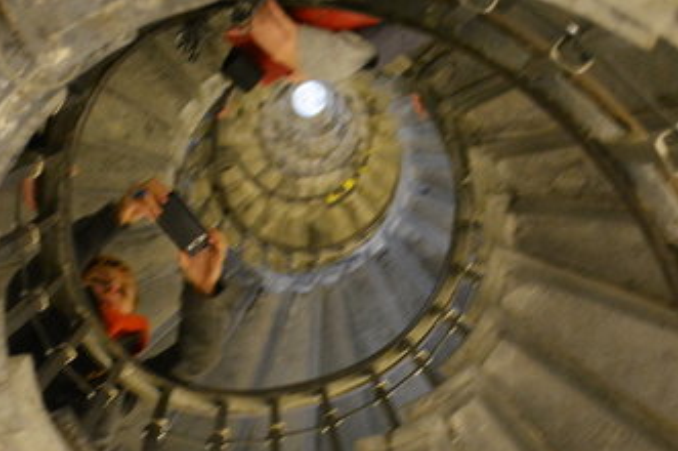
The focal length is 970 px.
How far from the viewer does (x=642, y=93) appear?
8.77 feet

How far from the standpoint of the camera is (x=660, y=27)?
2.02m

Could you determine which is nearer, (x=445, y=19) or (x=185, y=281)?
(x=445, y=19)

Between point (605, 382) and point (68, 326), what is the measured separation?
238 centimetres

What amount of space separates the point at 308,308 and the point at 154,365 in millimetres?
1627

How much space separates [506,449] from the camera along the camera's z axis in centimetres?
409

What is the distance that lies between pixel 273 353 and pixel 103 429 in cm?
206

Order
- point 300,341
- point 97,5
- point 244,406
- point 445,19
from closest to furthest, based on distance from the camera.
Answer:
point 97,5 → point 445,19 → point 244,406 → point 300,341

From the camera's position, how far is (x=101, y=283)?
4.73 meters

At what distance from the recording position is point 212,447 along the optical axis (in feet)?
13.9

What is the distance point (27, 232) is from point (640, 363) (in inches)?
95.2

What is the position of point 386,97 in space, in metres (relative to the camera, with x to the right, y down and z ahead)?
(0.32, -0.86, 6.62)

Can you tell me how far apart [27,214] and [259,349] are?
220 centimetres

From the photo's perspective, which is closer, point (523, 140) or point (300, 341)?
point (523, 140)

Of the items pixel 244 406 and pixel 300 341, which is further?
pixel 300 341

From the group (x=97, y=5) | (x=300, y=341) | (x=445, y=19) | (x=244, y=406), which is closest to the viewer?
(x=97, y=5)

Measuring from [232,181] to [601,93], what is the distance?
15.1ft

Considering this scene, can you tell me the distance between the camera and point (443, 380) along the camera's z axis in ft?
15.0

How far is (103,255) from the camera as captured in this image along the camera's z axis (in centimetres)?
556

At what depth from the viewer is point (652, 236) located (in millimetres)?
2766

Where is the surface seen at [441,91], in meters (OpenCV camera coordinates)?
(0.47, -0.62, 4.53)

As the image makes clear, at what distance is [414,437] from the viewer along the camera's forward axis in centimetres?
419

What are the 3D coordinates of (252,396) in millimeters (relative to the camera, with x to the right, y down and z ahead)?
(-421, 837, 4687)
